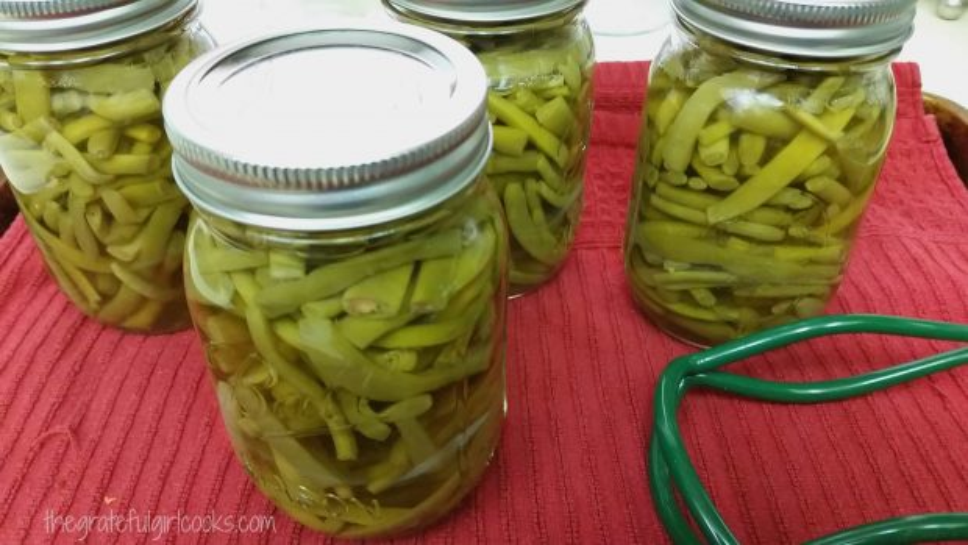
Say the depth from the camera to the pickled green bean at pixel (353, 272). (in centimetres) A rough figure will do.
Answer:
30 cm
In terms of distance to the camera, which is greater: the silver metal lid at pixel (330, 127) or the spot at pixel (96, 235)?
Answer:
the spot at pixel (96, 235)
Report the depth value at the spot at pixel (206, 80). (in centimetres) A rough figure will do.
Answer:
32 cm
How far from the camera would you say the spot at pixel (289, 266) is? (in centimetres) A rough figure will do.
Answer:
30 cm
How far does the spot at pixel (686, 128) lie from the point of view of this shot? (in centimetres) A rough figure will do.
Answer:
38 cm
